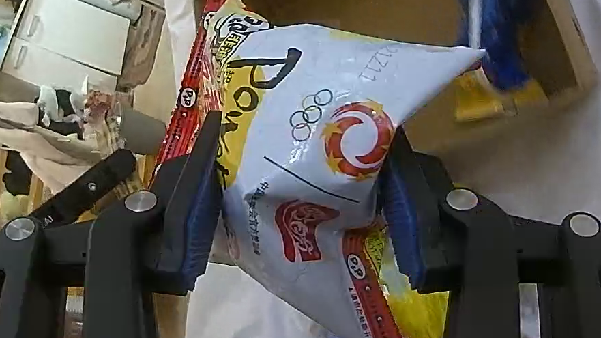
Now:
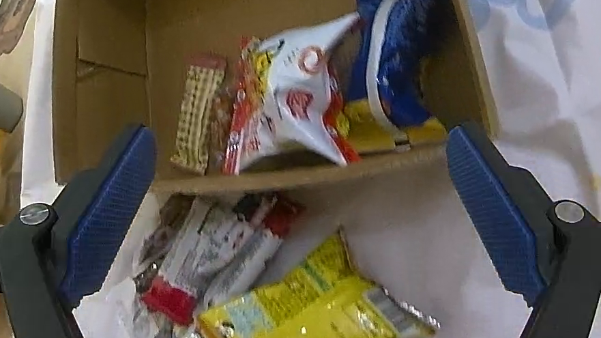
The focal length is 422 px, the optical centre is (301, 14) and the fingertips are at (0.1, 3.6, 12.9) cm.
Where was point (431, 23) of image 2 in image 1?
out of view
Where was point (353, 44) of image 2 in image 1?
[456, 25]
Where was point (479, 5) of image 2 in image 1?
out of view
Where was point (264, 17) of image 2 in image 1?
[380, 13]
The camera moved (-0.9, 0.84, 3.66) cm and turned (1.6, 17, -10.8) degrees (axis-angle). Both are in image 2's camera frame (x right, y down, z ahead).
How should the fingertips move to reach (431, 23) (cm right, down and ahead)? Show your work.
In image 1: out of view, so can't triangulate
Depth by eye ≈ 23.6 cm
Right of the camera ≈ 7.5 cm
Down from the camera ≈ 0.5 cm
From the fingertips = (right, down, depth) - fingertips = (7.5, 0.5, 23.6) - (0.1, 3.6, 12.9) = (7.4, -3.1, 10.7) cm
Would closing now pinch that exact spot? no
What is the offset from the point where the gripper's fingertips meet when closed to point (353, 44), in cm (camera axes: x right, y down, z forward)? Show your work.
In image 1: (456, 25)
Lens distortion: too large to triangulate
Depth by eye ≈ 23.9 cm
Right of the camera = (x - centre x) * depth / focal length = (353 - 301) * 23.9 / 422 = 2.9 cm
Down from the camera = (y - centre y) * depth / focal length = (44 - 14) * 23.9 / 422 = 1.7 cm
From the fingertips = (right, down, depth) - fingertips = (2.9, 1.7, 23.9) - (0.1, 3.6, 12.9) = (2.8, -1.9, 11.0) cm
Would closing now pinch that exact spot? no
